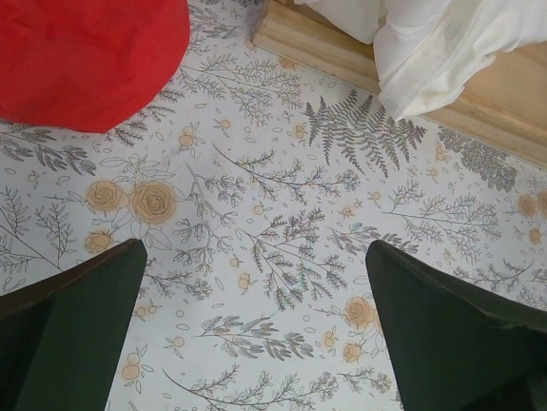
Does the point at <427, 11> appear deeper in the image than the point at <260, 338>? (yes/no)
No.
Does the point at <119, 88> appear deeper in the image than the point at <19, 367>? (yes/no)
Yes.
Does the point at <16, 294> appear deeper in the image than the point at <221, 409>? (yes/no)
No.
Kindly provide the distance between the point at <294, 351> and the point at <260, 338>.
About 35 mm.
The point at <294, 351> is how far from the camera?
About 338 mm.
how far away is the point at <221, 409> from the point at <16, 294>
About 265 mm.
How far is the point at <119, 88> away from the point at <427, 11>?
About 244 mm.
